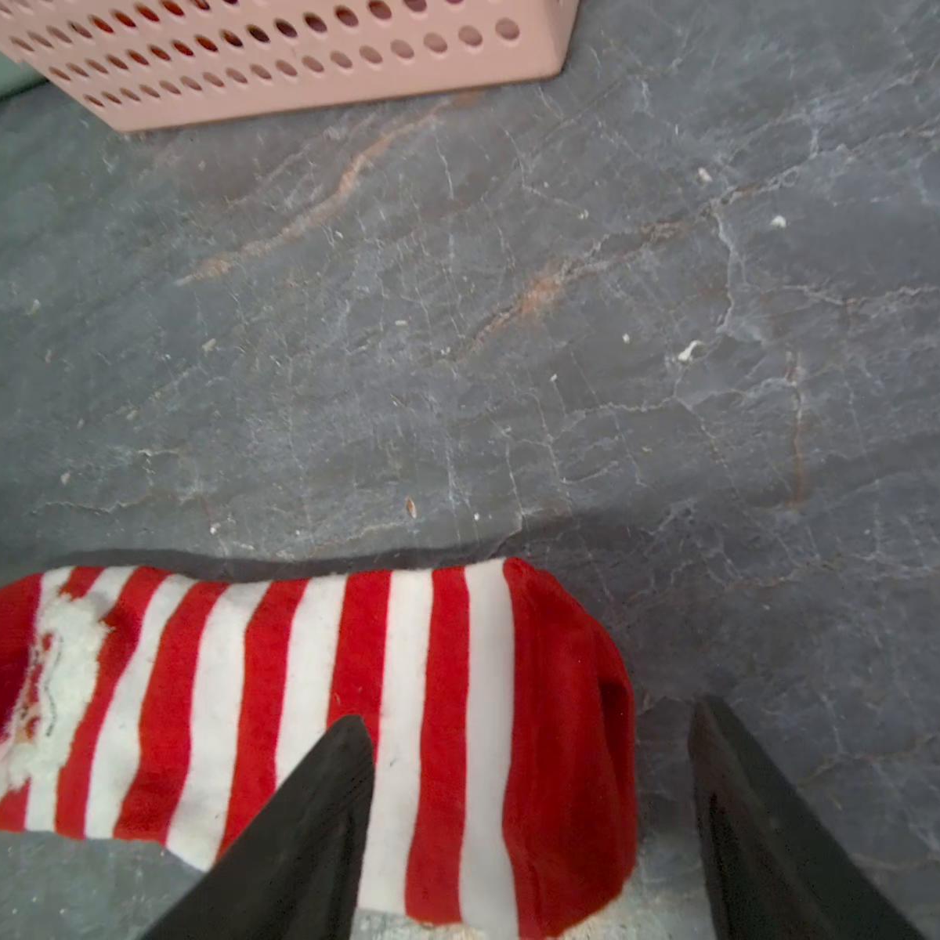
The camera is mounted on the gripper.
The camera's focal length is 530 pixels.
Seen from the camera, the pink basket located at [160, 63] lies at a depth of 24.3 centimetres.
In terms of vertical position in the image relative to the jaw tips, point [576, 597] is further up.
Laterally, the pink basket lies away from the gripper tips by 16.9 centimetres left.
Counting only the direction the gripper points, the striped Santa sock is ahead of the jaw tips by 5.5 centimetres.
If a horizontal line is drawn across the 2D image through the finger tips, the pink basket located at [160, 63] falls above it.
